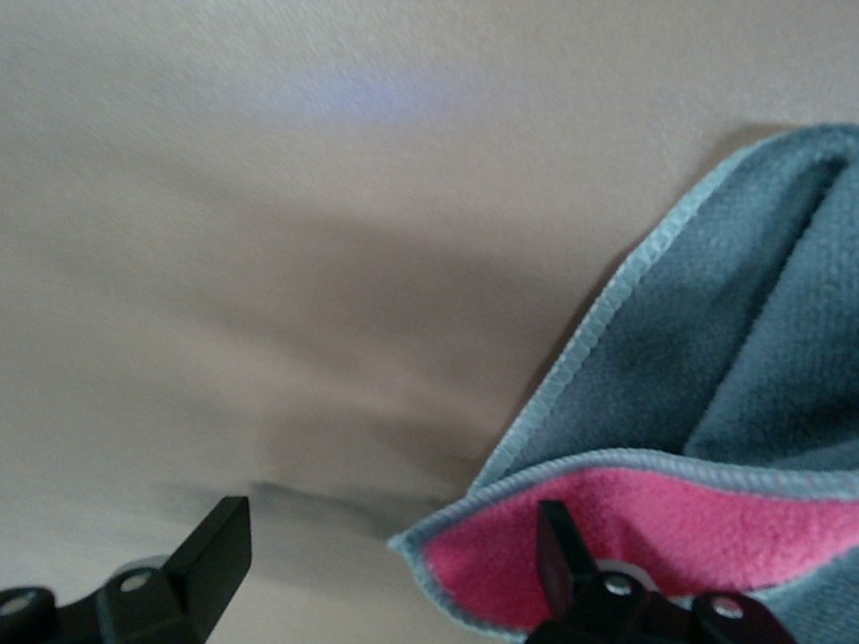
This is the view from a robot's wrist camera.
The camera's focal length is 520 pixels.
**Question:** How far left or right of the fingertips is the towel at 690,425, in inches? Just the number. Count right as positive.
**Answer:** 3.2

